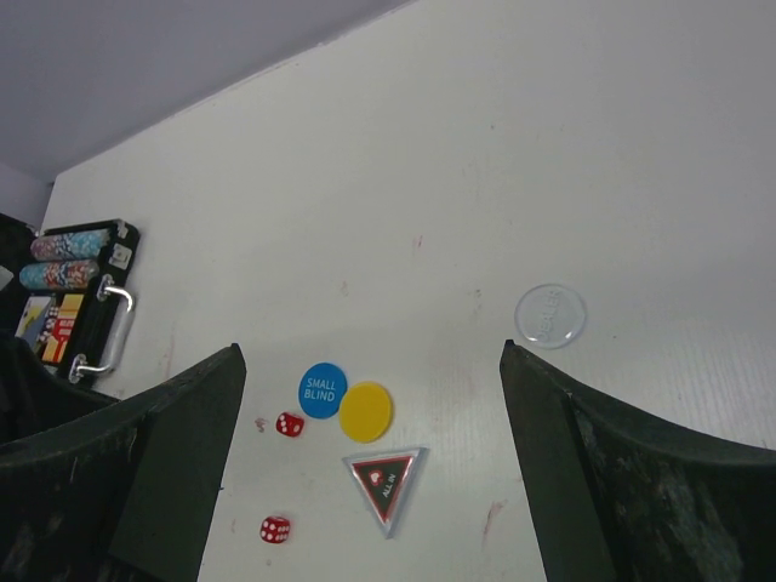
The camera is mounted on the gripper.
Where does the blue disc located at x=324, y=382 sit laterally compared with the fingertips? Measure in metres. left by 0.053
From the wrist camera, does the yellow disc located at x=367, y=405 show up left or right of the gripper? left
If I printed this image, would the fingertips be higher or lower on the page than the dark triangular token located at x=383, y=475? higher
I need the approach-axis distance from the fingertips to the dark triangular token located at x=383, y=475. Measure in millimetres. 48
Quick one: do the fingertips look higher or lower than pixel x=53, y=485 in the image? higher
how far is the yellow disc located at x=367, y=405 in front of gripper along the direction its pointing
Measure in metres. 0.105
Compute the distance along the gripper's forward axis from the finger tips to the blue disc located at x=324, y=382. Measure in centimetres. 13.5
